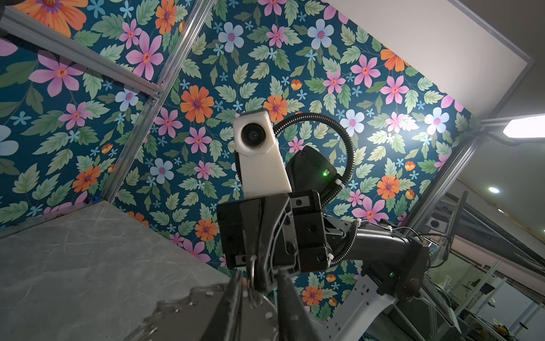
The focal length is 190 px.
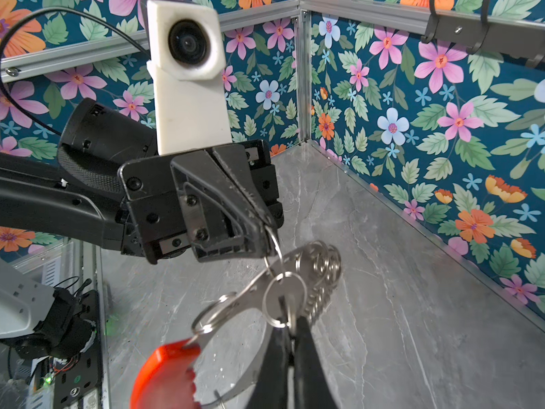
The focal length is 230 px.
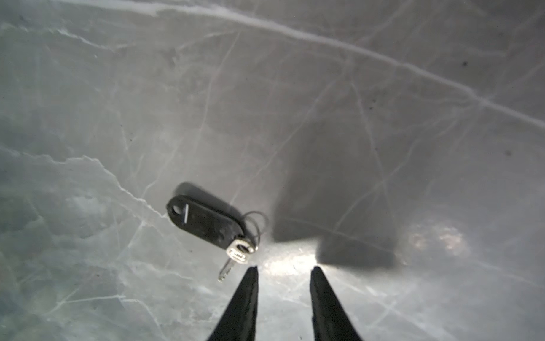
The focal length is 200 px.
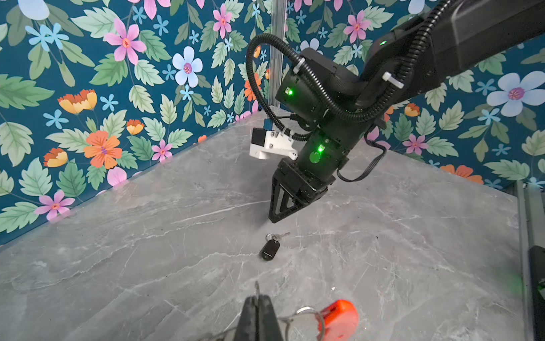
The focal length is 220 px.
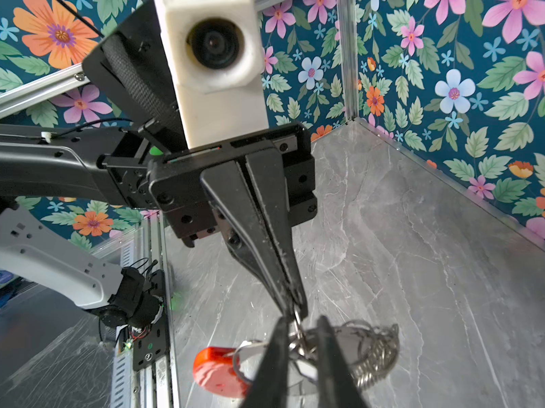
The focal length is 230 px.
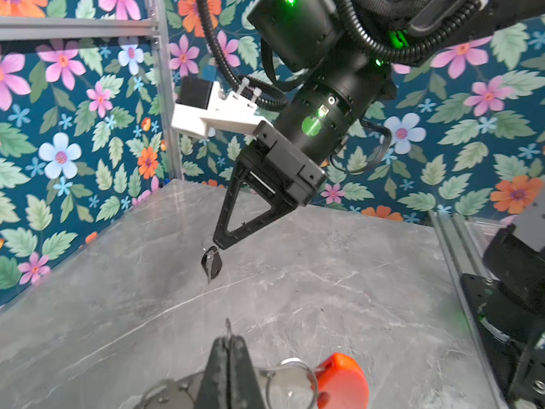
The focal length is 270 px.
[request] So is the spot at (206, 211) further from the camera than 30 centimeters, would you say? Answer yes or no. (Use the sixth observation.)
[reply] Yes
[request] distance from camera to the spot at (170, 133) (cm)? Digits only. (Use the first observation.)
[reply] 68.8
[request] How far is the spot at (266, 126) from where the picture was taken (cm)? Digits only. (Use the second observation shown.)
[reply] 81.7
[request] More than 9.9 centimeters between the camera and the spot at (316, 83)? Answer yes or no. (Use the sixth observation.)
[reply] Yes
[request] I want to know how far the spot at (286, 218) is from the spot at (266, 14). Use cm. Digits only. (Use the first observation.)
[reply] 71.5
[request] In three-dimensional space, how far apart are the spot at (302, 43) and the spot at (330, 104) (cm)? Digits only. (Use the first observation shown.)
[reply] 21.3
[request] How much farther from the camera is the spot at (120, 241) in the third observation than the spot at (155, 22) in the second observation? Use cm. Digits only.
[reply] 3.4
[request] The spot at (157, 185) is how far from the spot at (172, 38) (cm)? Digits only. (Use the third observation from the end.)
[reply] 31.7
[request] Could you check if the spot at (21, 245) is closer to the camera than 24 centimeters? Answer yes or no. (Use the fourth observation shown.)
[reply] No
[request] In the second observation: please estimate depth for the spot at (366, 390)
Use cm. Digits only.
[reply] 38.2
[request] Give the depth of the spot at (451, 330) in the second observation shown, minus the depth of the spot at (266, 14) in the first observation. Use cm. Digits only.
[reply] -22.8
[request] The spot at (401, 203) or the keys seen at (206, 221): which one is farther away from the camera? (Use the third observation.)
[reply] keys seen at (206, 221)
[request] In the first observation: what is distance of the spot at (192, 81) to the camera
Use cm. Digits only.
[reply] 66.6
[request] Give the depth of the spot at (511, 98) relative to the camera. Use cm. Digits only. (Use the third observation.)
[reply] 6.5
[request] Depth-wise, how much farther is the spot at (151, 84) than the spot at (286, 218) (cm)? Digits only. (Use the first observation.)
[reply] 40.7
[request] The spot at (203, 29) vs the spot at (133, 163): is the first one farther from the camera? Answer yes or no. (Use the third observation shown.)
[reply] No
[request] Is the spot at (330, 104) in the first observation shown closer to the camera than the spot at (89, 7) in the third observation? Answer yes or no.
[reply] No
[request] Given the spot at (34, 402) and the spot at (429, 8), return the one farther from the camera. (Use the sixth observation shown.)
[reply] spot at (34, 402)
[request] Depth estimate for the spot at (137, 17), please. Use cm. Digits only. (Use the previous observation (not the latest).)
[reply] 15.3
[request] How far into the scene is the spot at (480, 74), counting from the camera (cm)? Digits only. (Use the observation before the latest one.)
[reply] 37.8
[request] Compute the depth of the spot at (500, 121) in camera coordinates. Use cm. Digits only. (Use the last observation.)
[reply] 62.1
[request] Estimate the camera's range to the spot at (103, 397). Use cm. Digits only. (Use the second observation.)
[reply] 43.7
